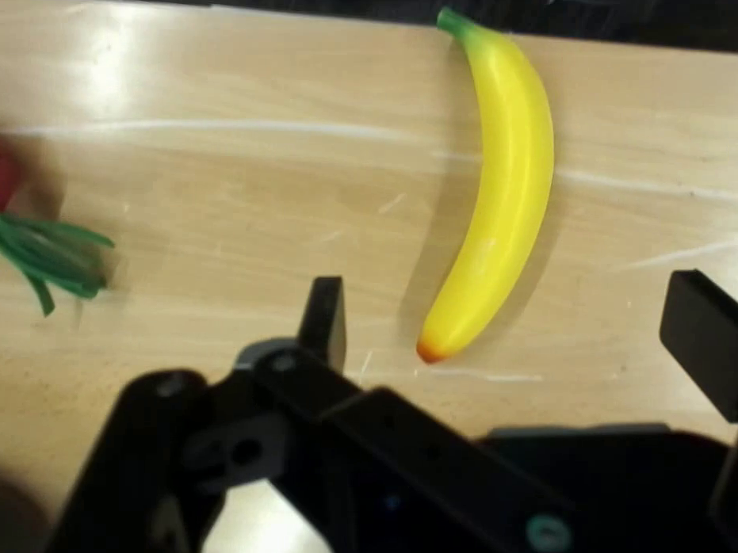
What's the range from the camera to the surface at (269,240), in centimeters? 35.3 cm.
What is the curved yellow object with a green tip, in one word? Banana
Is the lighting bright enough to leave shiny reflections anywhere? Yes, bright glare spots
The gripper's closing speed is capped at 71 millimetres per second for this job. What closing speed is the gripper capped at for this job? The gripper's closing speed is capped at 71 millimetres per second.
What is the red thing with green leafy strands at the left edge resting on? It is resting on a light wood-look surface.
Give me the depth of the yellow banana @ (510,165). Give it in centimeters. 28.7 cm.
